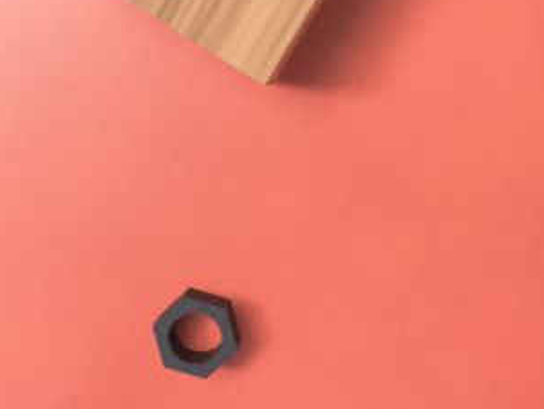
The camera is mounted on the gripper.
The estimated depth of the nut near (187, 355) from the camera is 145 mm.
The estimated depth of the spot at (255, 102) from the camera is 142 mm.
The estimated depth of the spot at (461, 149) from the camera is 141 mm.
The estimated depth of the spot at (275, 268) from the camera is 146 mm.
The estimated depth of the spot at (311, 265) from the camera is 145 mm.
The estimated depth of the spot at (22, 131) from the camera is 145 mm.
